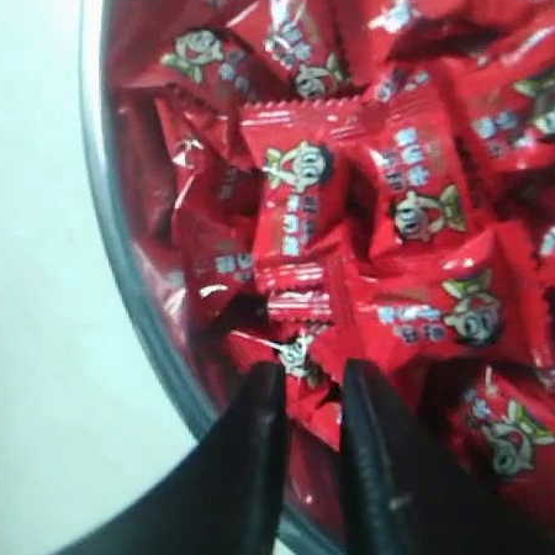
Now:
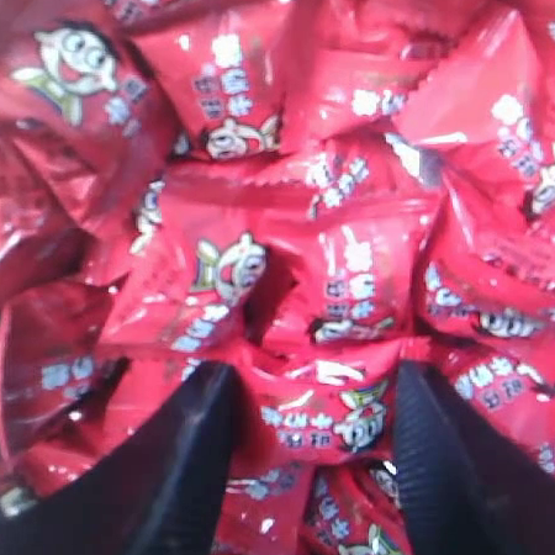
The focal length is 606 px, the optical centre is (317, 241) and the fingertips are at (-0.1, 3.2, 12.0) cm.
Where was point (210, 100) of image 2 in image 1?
[281, 52]
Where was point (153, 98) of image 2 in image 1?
[253, 63]
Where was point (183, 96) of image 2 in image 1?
[266, 56]
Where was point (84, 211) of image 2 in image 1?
[228, 151]
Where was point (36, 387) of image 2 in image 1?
[213, 270]
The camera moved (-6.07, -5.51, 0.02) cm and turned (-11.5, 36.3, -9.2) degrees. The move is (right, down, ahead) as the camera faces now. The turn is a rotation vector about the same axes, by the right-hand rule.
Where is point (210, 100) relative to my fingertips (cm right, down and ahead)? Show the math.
Same point in image 1: (281, 52)
Lens distortion: small
Without the rotation = (281, 52) rotated by (11.5, -36.3, 9.2) degrees = (-154, -222)
Parallax in x = -154 - 210 = -364 px
Pixels from centre = -154 - 317 = -471 px
Depth = (focal length * move right - pixels from centre * move ahead) / parallax = (606 * (-6.07) - (-471) * 0.02) / (-364) = (-3678.42 - (-9.42)) / (-364) = -3669 / (-364) = 10.1 cm
Right of the camera = (x - centre x) * depth / focal length = (210 - 317) * 10.1 / 606 = -1.8 cm
Down from the camera = (y - centre y) * depth / focal length = (100 - 241) * 10.1 / 606 = -2.3 cm
From the fingertips = (right, down, depth) - fingertips = (-1.8, -2.3, 10.1) - (-0.1, 3.2, 12.0) = (-1.7, -5.5, -1.9) cm
Would the fingertips close on that exact spot? no
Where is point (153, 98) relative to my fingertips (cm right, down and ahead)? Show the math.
Same point in image 1: (253, 63)
Lens distortion: small
Without the rotation = (253, 63) rotated by (11.5, -36.3, 9.2) degrees = (-208, -227)
Parallax in x = -208 - 153 = -361 px
Pixels from centre = -208 - 317 = -525 px
Depth = (focal length * move right - pixels from centre * move ahead) / parallax = (606 * (-6.07) - (-525) * 0.02) / (-361) = (-3678.42 - (-10.5)) / (-361) = -3667.92 / (-361) = 10.2 cm
Right of the camera = (x - centre x) * depth / focal length = (153 - 317) * 10.2 / 606 = -2.8 cm
Down from the camera = (y - centre y) * depth / focal length = (98 - 241) * 10.2 / 606 = -2.4 cm
From the fingertips = (right, down, depth) - fingertips = (-2.8, -2.4, 10.2) - (-0.1, 3.2, 12.0) = (-2.7, -5.6, -1.8) cm
Would the fingertips close on that exact spot? no
